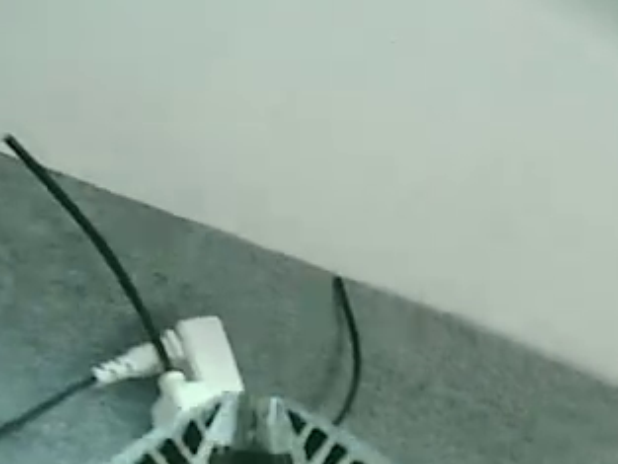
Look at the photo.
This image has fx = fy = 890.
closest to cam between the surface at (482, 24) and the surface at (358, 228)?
surface at (482, 24)

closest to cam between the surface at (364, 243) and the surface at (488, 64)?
surface at (488, 64)

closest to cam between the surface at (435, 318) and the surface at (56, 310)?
surface at (56, 310)

